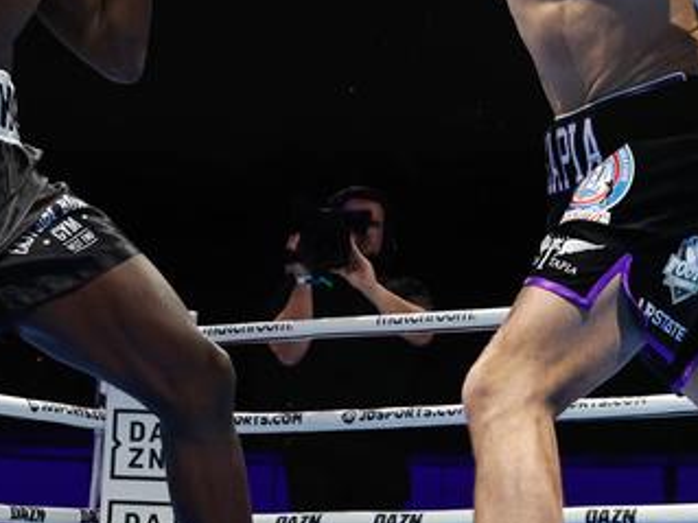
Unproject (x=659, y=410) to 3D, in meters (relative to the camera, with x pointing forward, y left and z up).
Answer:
(3.48, -0.62, -0.29)

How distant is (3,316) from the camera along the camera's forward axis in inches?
104

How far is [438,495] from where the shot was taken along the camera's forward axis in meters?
11.0

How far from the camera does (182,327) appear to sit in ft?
8.75

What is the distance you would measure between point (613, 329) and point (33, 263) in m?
0.89

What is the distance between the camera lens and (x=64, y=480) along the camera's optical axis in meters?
10.7

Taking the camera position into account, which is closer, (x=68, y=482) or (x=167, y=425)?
(x=167, y=425)

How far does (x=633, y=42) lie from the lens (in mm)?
2739

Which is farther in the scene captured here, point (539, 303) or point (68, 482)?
point (68, 482)

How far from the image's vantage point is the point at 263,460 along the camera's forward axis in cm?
1089

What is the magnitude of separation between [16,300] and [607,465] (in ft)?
29.4

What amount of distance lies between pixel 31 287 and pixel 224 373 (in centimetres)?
33

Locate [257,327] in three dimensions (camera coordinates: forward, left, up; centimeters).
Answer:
(395, 21, -15)

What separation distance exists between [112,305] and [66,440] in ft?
27.2

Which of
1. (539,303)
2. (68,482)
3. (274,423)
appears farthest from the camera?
(68,482)

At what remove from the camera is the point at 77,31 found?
2.87 metres

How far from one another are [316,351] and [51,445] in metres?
6.43

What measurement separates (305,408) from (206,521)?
75.6 inches

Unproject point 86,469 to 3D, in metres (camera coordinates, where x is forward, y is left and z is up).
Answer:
(10.84, 1.66, -1.31)

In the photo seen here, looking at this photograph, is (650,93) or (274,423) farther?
(274,423)

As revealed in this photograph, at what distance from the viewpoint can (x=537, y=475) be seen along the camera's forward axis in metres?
2.39

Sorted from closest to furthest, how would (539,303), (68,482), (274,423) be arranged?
(539,303) → (274,423) → (68,482)

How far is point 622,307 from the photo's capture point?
261 centimetres
